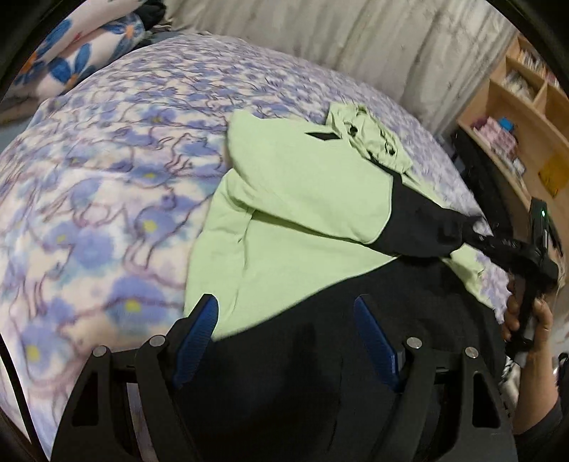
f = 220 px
I'd like to know the distance between point (260,214) and the floral bed at (107,178). Report lengths in inches. (Use "none" if it's out of view.)
=> 6.9 in
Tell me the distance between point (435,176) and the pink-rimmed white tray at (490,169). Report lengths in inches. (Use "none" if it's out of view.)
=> none
